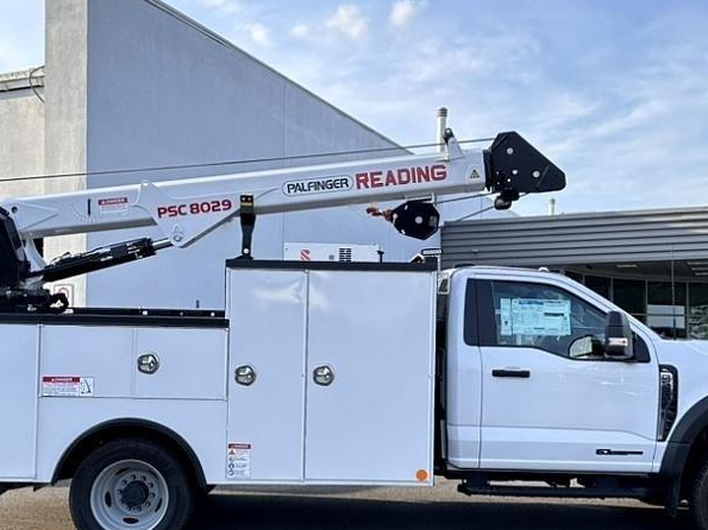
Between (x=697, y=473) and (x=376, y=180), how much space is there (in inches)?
140

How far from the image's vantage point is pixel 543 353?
21.1 feet

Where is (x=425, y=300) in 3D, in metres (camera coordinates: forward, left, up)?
(6.26, -0.54, -0.27)

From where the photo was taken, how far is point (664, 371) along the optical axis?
21.0 feet

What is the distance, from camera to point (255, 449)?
6.16 metres

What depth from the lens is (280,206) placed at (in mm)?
7236

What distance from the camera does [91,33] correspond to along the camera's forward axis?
11.9m

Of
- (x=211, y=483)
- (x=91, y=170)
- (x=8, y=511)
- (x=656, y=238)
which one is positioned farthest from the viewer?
(x=656, y=238)

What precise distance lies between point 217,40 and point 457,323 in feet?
32.4

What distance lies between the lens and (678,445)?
627cm

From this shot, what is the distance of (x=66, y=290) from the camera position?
12.0 meters

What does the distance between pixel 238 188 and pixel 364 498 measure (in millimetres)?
3514

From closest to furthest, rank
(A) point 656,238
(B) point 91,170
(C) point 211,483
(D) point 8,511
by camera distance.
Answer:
(C) point 211,483 → (D) point 8,511 → (B) point 91,170 → (A) point 656,238

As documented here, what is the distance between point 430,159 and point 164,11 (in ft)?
25.6

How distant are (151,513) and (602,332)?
379 centimetres

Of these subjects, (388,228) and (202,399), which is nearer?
(202,399)

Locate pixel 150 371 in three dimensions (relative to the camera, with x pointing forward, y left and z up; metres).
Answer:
(6.15, 1.52, -0.80)

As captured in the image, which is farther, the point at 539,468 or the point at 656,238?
the point at 656,238

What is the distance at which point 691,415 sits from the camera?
20.7 ft

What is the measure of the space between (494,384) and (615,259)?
50.1ft

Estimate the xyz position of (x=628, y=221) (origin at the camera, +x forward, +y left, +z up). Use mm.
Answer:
(20469, -6798, 1062)

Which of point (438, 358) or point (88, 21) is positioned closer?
point (438, 358)

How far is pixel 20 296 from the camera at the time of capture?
6.45m
